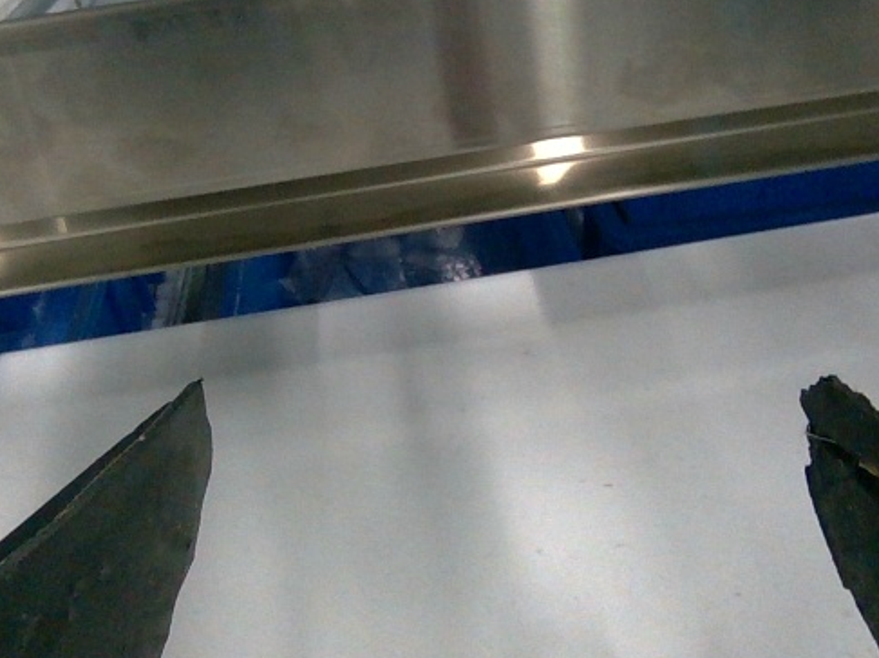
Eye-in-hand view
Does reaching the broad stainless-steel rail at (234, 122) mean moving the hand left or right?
The broad stainless-steel rail at (234, 122) lies to the gripper's left.

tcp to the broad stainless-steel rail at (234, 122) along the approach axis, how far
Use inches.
Along the gripper's pointing direction, the broad stainless-steel rail at (234, 122) lies ahead of the fingertips by 5.8 inches.

